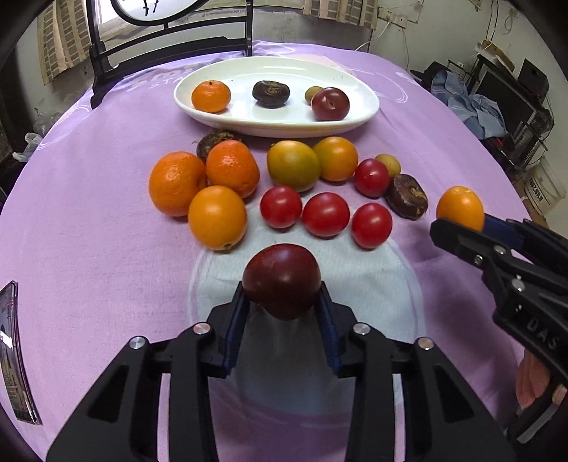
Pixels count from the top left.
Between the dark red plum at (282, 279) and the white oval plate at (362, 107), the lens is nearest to the dark red plum.
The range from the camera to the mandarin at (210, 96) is 7 inches.
